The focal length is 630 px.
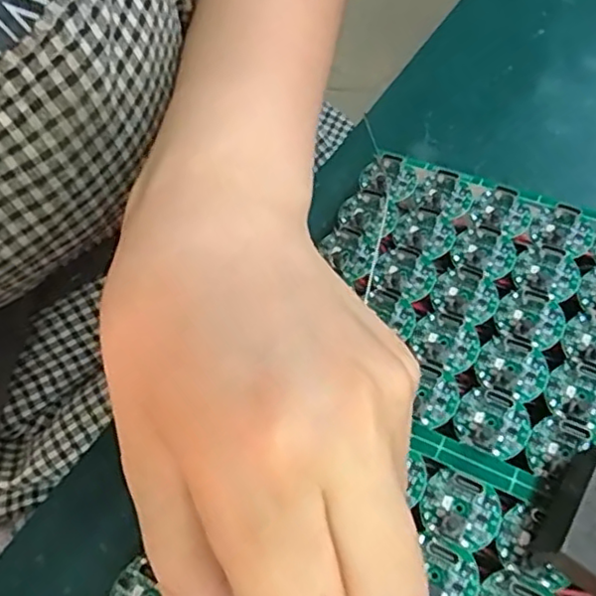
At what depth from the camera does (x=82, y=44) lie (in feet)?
0.56

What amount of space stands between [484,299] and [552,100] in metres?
0.13

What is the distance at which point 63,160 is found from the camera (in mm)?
188

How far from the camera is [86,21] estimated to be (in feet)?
0.56

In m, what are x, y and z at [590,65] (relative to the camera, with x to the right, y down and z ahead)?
(0.145, -0.115, 0.291)

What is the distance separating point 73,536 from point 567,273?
0.18m

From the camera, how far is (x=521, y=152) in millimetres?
269

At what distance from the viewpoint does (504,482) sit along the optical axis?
0.18 meters

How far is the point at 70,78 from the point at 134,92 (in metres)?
0.03

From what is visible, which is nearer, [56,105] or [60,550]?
[56,105]

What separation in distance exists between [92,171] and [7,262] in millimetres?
39

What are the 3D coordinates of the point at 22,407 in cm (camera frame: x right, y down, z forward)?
(-13.1, 5.1, 32.3)

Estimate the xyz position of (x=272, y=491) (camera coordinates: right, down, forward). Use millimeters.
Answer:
(-4, 34, 115)

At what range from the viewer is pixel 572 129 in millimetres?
278

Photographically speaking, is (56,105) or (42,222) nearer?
(56,105)

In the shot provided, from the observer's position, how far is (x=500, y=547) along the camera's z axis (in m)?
0.17

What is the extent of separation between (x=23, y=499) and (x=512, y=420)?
0.25 m

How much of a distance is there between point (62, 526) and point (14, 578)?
0.057 feet

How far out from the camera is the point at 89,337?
31.9cm

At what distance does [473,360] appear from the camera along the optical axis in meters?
0.20
